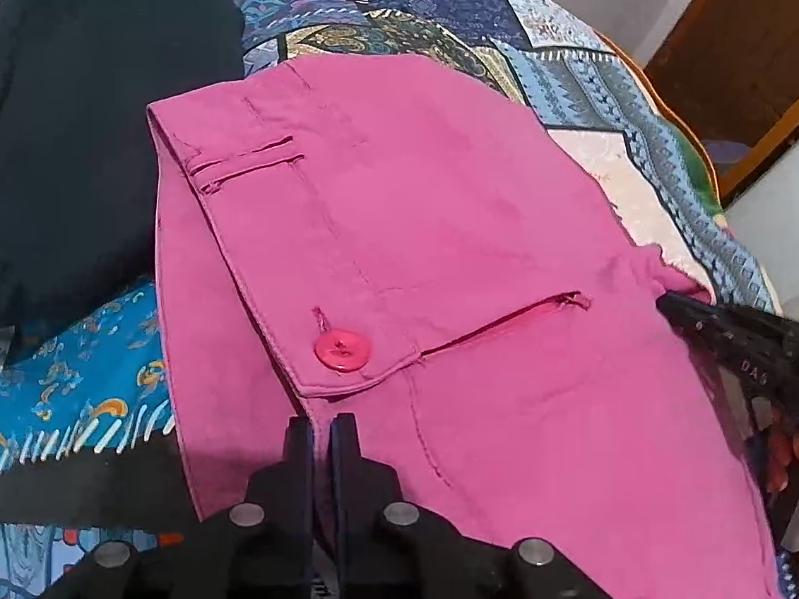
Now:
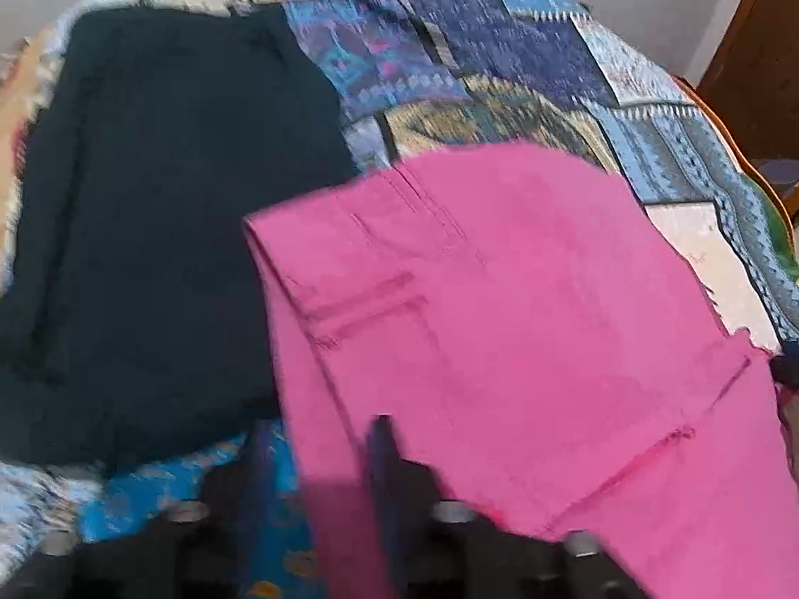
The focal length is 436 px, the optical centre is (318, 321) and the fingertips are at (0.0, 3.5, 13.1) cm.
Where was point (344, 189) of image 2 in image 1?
[235, 82]
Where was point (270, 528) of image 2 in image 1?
[128, 351]
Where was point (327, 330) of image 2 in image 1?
[209, 180]
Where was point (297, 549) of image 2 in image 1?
[150, 362]
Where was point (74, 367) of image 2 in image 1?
out of view
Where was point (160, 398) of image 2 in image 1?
[54, 258]
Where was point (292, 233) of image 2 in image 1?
[186, 111]
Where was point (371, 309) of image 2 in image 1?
[253, 164]
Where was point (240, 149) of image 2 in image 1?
[150, 59]
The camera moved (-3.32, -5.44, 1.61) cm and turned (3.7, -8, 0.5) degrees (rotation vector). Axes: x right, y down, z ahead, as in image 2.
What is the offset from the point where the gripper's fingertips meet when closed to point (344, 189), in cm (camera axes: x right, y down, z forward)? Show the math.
Same point in image 1: (235, 82)
Lens distortion: too large to triangulate
Estimated depth ≈ 19.5 cm
Right of the camera ≈ 1.2 cm
Down from the camera ≈ -6.1 cm
From the fingertips = (right, down, depth) - fingertips = (1.2, -6.1, 19.5) - (0.0, 3.5, 13.1) = (1.2, -9.6, 6.4) cm
If I closed now, would that point be between the fingertips? no
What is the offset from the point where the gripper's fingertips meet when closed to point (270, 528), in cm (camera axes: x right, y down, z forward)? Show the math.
Same point in image 1: (128, 351)
Lens distortion: too large to triangulate
Estimated depth ≈ 14.9 cm
Right of the camera ≈ -1.8 cm
Down from the camera ≈ 7.7 cm
From the fingertips = (right, down, depth) - fingertips = (-1.8, 7.7, 14.9) - (0.0, 3.5, 13.1) = (-1.8, 4.2, 1.8) cm
If I closed now, would that point be between the fingertips? no
